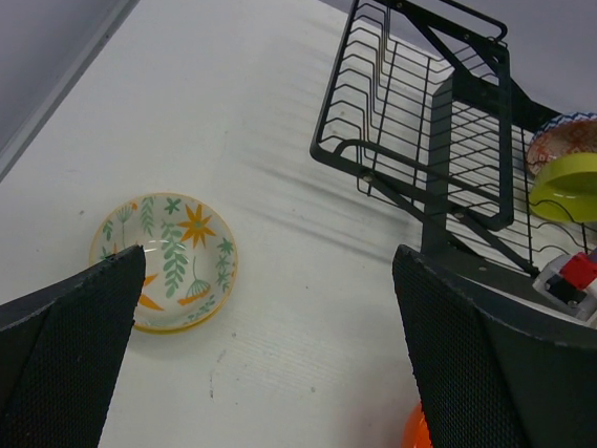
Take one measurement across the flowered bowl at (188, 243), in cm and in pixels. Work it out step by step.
Physical span ≈ 12.1 cm
Edge pixels: (128, 201), (209, 316)
Apparent span = √((209 - 128)² + (316 - 201)²) = 141 px
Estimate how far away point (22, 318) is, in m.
0.09
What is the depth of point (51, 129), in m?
0.43
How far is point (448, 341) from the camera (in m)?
0.10
